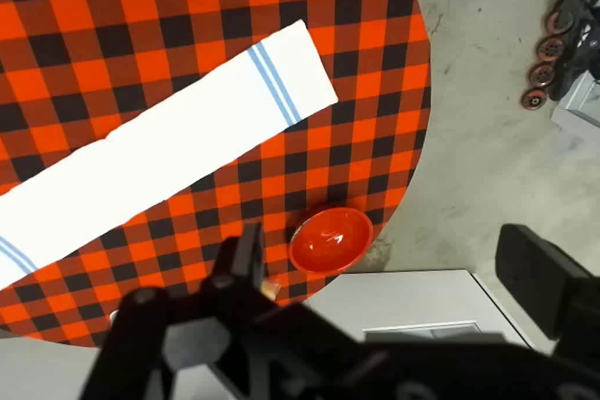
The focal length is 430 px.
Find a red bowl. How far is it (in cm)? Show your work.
Location: (331, 242)
Endpoints: (295, 266), (366, 215)
Apparent size = √((366 − 295)² + (266 − 215)²) = 87 px
Actual size ≈ 16.5 cm
Distance = focal length × actual size / apparent size = 430 × 16.5 / 87 = 81.6 cm
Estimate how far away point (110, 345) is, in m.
0.090
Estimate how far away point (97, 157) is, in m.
0.637
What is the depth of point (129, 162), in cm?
65.5
